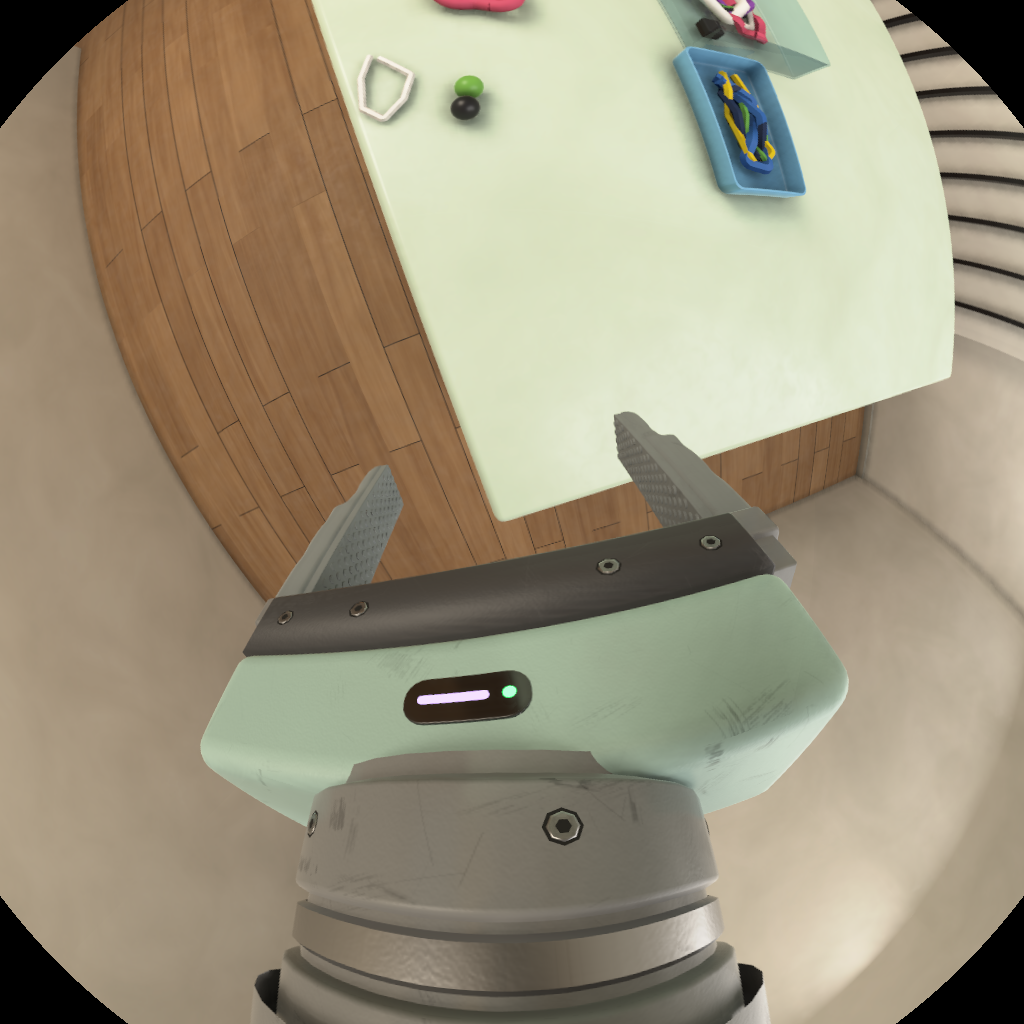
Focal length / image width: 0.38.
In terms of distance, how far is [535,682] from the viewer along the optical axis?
0.050 metres

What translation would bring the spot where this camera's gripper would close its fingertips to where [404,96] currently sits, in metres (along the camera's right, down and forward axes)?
(-0.123, -0.467, 0.067)

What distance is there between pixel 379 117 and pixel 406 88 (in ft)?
0.172

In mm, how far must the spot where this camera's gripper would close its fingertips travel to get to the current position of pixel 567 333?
343

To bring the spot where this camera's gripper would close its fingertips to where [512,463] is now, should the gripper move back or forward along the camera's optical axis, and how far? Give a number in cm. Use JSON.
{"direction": "forward", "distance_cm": 35.2}

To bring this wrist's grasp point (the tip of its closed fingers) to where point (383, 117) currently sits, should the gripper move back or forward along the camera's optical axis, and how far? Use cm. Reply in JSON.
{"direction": "forward", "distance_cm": 8.1}

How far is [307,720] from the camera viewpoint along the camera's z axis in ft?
0.163

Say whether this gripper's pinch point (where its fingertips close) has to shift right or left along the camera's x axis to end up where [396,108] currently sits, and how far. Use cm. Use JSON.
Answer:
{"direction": "left", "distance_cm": 13.3}

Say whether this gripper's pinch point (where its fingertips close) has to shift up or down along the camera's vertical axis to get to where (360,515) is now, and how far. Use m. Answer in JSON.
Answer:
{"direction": "down", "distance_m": 0.026}

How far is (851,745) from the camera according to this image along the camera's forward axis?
670 mm

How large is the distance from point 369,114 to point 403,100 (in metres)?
0.044

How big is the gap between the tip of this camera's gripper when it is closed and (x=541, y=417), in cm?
34.1

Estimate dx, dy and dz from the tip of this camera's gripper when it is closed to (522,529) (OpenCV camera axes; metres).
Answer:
(0.044, 0.092, 1.285)

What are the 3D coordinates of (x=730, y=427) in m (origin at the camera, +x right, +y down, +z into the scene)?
(0.352, -0.136, 0.543)

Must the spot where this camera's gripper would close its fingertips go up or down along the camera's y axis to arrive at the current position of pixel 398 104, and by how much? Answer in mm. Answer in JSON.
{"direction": "up", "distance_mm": 456}

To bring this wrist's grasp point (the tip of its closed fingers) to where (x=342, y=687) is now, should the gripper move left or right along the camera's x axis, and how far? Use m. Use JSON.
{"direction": "left", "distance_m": 0.024}

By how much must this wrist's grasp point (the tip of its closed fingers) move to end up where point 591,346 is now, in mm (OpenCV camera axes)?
(107, -190, 278)

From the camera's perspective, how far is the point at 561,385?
486 millimetres

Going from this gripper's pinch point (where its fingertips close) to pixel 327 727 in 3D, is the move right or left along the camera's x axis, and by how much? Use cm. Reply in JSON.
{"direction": "left", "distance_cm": 2.4}
